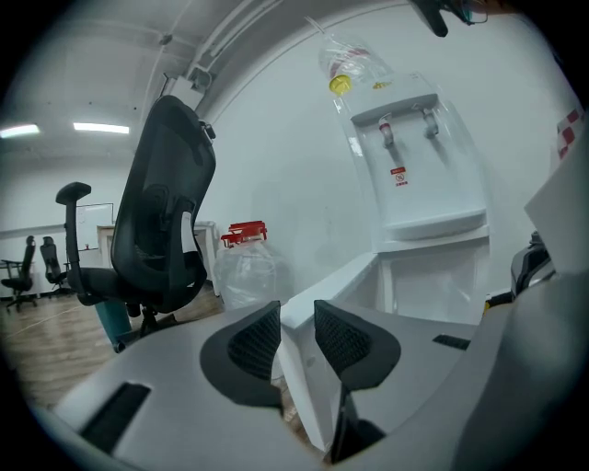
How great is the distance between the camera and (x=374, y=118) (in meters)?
0.264

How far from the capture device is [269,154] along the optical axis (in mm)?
839

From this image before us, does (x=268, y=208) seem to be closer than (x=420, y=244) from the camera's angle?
No

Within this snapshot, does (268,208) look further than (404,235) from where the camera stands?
Yes

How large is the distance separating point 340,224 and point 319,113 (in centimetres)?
62.1

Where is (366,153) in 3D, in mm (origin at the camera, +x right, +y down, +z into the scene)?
(173, -201, 289)

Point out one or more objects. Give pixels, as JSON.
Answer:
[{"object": "door", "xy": [340, 277]}]

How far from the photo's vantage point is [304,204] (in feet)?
2.379

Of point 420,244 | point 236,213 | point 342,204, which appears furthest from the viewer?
point 236,213

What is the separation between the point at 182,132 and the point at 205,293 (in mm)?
1501

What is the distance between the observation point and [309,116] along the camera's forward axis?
2.129 ft

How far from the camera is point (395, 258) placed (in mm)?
295

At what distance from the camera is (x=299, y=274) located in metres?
0.778

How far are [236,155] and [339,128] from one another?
0.902 m

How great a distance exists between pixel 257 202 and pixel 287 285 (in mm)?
690

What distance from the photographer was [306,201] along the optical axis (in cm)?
71.7

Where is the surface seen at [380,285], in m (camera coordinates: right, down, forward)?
(0.213, 0.126, 0.307)

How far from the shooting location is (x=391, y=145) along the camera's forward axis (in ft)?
0.874
